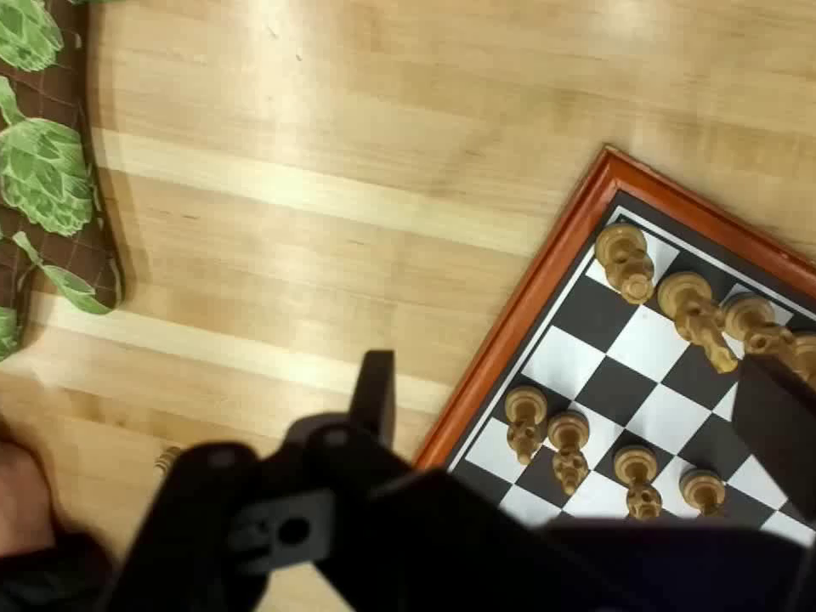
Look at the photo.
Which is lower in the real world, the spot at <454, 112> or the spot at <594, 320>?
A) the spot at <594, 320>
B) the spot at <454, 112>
B
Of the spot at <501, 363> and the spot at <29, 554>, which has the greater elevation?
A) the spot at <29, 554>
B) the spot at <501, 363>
A
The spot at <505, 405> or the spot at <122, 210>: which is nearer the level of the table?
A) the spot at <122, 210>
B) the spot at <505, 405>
A
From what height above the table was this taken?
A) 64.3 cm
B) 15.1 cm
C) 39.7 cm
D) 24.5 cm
C
